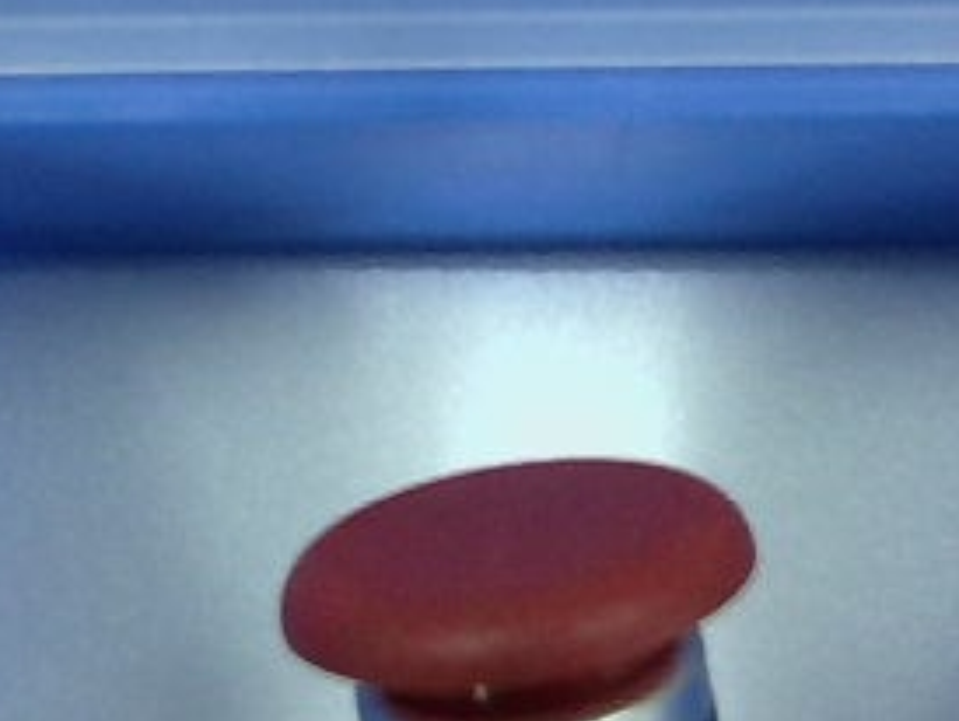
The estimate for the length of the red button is 4cm.
